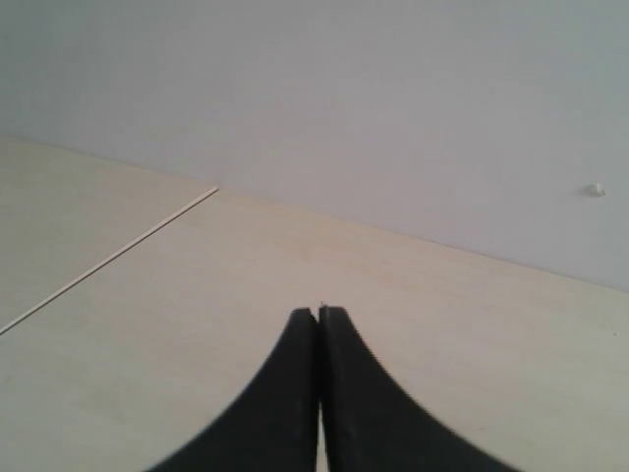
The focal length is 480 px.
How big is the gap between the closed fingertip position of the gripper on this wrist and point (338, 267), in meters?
0.461

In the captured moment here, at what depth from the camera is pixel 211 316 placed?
46.0cm

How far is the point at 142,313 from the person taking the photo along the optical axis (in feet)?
1.477

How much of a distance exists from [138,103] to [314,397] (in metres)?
0.688

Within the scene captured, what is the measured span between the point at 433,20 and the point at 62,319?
0.480 metres

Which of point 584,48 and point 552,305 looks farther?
point 552,305

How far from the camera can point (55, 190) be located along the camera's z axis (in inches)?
25.96

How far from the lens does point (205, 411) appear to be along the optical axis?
35.9cm

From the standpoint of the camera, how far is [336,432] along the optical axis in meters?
0.070

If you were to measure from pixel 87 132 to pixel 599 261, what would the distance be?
74.7cm

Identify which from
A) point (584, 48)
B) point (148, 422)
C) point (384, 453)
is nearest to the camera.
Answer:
point (384, 453)

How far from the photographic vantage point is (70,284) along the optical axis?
0.474 m

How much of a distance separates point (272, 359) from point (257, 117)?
0.593 metres

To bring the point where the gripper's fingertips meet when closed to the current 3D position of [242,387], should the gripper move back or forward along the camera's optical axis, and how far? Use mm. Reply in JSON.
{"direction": "forward", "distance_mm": 265}

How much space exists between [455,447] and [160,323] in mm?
415

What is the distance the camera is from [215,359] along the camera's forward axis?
1.343ft

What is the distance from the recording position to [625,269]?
24.00 inches

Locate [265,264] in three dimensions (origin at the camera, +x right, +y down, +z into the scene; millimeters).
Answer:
(-55, 58, 564)

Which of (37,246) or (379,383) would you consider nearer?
(379,383)

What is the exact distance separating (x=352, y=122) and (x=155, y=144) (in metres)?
0.308

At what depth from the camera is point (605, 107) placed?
531 millimetres

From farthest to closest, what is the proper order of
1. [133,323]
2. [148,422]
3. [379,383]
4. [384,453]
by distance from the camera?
[133,323] > [148,422] > [379,383] > [384,453]

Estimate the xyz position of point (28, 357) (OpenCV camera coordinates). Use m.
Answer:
(-0.222, 0.112, 0.382)

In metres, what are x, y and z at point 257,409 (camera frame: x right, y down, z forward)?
(-0.008, 0.030, 0.074)

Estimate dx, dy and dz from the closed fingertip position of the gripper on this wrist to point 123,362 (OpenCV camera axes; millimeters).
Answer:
(-154, 87, 272)

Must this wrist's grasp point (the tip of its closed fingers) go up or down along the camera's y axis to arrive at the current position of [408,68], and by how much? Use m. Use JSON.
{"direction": "up", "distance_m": 0.203}

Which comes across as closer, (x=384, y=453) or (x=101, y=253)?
(x=384, y=453)
